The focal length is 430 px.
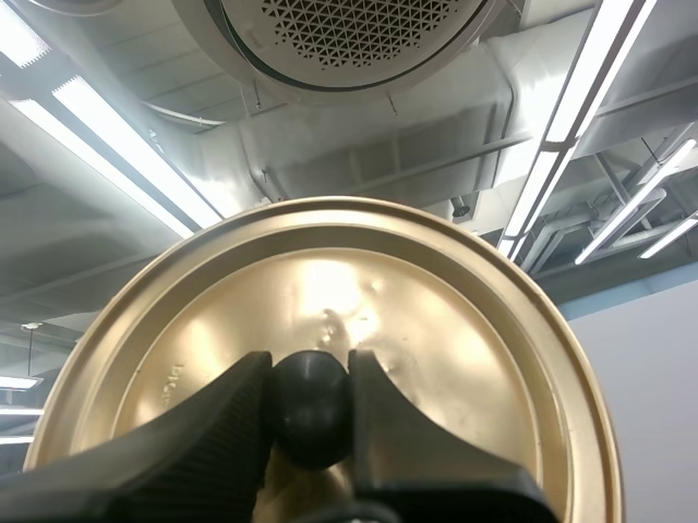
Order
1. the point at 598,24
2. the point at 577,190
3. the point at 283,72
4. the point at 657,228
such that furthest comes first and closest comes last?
1. the point at 657,228
2. the point at 577,190
3. the point at 598,24
4. the point at 283,72

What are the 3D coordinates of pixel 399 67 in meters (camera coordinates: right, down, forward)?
(0.139, -0.631, 1.379)

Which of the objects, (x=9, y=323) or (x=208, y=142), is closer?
(x=208, y=142)

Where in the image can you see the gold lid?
[457, 328]

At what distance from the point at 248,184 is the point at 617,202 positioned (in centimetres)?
308.6

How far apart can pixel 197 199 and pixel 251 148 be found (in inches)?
13.94

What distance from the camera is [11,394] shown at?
4151 mm

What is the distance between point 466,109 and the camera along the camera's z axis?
1.914 m

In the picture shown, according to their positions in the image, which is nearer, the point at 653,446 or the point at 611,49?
the point at 653,446

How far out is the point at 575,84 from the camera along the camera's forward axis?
170.5 cm

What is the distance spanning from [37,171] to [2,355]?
2949mm

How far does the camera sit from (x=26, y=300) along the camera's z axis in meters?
2.422

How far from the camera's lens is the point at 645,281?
4490mm

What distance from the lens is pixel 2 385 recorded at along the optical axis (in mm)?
3327

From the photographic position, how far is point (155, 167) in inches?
62.04

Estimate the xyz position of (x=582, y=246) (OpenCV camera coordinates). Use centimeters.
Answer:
(219.4, -12.8, 409.4)

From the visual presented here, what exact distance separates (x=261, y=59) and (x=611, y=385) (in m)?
1.159

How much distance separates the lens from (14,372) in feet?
12.217
